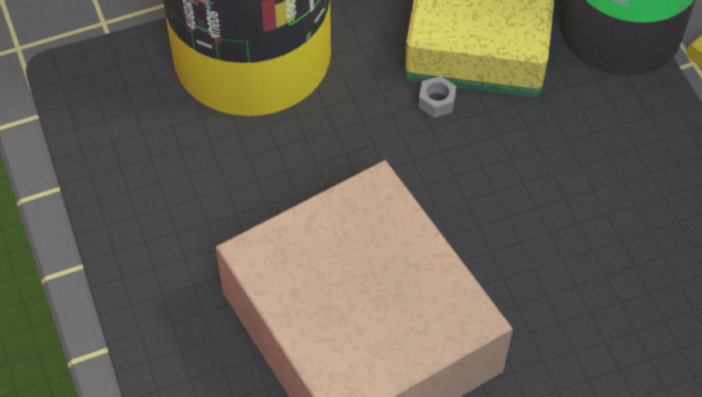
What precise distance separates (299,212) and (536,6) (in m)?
0.163

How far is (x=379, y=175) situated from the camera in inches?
22.52

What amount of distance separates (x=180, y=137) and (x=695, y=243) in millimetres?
239

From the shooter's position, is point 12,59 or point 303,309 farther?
point 12,59

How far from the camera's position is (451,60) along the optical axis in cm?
63.1

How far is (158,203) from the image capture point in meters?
0.613

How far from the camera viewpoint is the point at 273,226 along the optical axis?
559 mm

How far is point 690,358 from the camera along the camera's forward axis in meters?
0.573

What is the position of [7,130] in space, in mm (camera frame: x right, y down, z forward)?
(-160, -32, 635)

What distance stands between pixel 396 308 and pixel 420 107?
0.134 meters

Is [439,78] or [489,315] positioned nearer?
[489,315]

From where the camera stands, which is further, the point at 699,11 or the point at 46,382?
the point at 46,382

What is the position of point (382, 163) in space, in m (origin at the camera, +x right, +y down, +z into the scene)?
(0.013, -0.015, 0.575)

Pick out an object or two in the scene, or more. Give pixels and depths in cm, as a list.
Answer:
- nut [437, 88]: 64.3 cm

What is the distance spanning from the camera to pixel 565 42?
662mm

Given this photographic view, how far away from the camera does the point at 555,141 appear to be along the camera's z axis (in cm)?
63.2

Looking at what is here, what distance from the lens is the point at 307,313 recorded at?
1.762 feet

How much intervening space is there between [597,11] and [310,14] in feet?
0.435
